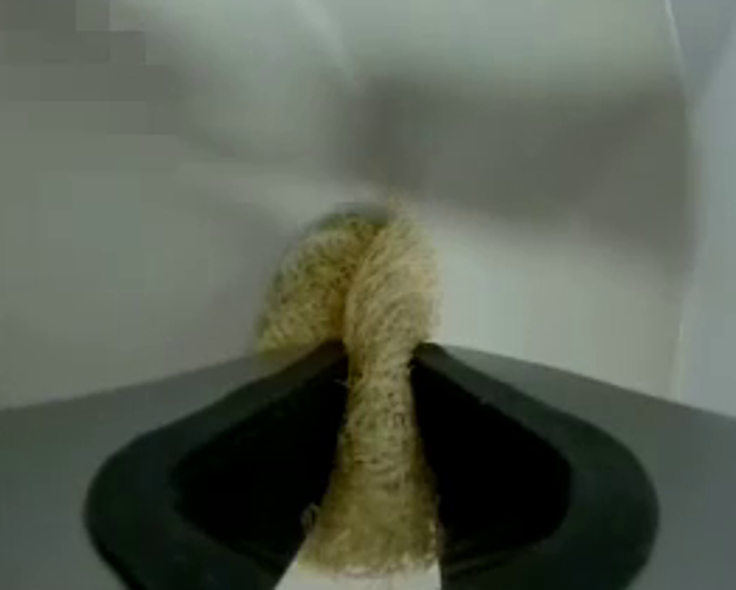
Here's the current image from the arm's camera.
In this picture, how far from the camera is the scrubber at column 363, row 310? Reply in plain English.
Somewhere near 114mm.
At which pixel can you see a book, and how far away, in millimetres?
I don't see the book anywhere in the frame.
